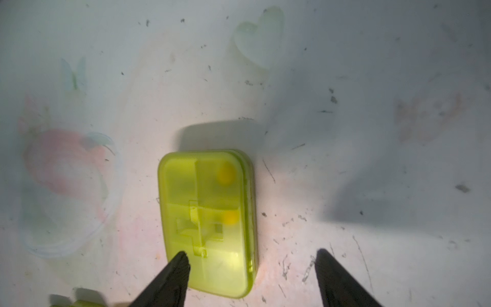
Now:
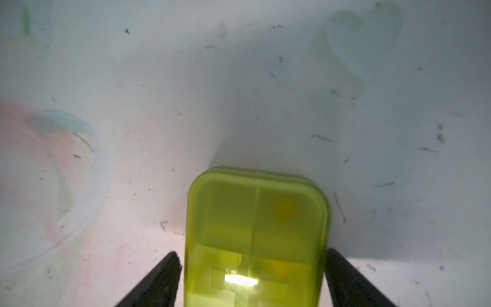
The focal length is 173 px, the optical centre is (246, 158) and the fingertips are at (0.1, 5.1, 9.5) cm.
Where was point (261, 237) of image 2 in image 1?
[203, 194]
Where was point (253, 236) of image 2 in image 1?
[198, 195]
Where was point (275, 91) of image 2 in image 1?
[209, 91]
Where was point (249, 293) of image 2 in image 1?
[201, 236]
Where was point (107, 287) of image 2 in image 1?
[132, 250]
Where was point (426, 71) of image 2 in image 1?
[310, 49]
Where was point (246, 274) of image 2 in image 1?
[197, 222]
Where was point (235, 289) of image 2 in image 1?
[191, 234]
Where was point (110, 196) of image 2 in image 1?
[126, 184]
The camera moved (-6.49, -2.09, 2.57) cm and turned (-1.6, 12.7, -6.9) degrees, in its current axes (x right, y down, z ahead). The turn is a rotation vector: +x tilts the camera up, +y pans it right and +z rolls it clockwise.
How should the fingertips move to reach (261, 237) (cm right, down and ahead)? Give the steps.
In image 1: (203, 194)
Lens distortion: small
Corrected for the turn = (203, 194) rotated by (1.6, -12.7, 6.9) degrees = (155, 184)
Disparity in x = 155 - 261 = -106 px
Pixels from centre = 155 - 246 = -91 px
Depth = (focal length * move right - pixels from centre * move ahead) / disparity = (173 * (-6.49) - (-91) * 2.57) / (-106) = (-1122.77 - (-233.87)) / (-106) = -888.9 / (-106) = 8.4 cm
Right of the camera: about 0.7 cm
Down from the camera: about 3.6 cm
Offset = (right, down, depth) - fingertips = (0.7, 3.6, 8.4) - (0.1, 5.1, 9.5) = (0.6, -1.5, -1.1) cm
Would the fingertips close on that exact spot? no
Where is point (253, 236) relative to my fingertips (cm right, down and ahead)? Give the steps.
In image 1: (198, 195)
Lens distortion: small
Corrected for the turn = (198, 195) rotated by (1.6, -12.7, 6.9) degrees = (149, 184)
Disparity in x = 149 - 253 = -104 px
Pixels from centre = 149 - 246 = -97 px
Depth = (focal length * move right - pixels from centre * move ahead) / disparity = (173 * (-6.49) - (-97) * 2.57) / (-104) = (-1122.77 - (-249.29)) / (-104) = -873.48 / (-104) = 8.4 cm
Right of the camera: about 0.3 cm
Down from the camera: about 3.5 cm
Offset = (right, down, depth) - fingertips = (0.3, 3.5, 8.4) - (0.1, 5.1, 9.5) = (0.2, -1.6, -1.1) cm
Would the fingertips close on that exact spot? no
